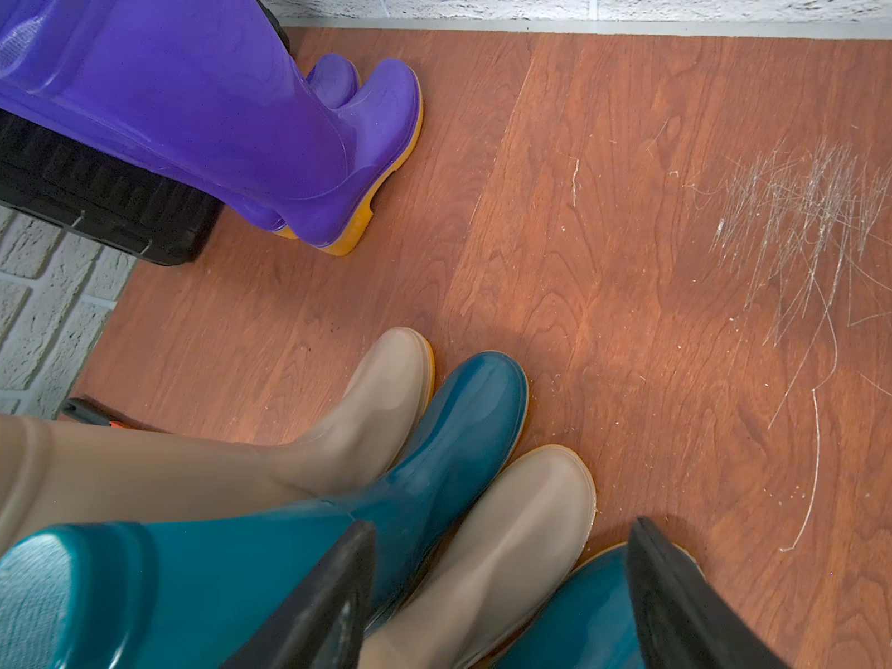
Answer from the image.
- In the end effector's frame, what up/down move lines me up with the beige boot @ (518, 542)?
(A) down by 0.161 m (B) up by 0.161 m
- A
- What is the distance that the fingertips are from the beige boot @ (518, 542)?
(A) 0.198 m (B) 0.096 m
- A
